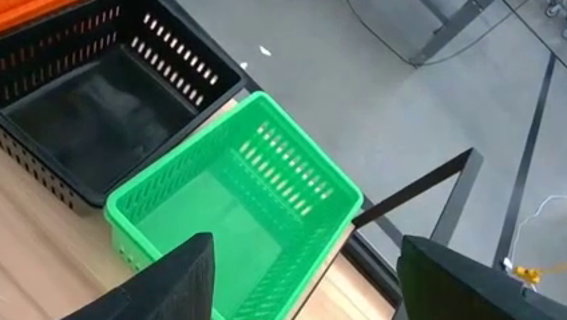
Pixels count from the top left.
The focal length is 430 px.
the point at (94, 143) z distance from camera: 0.31m
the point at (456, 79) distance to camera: 2.82m
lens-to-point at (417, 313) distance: 0.09m
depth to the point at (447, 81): 2.74m
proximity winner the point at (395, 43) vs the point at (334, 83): the point at (334, 83)
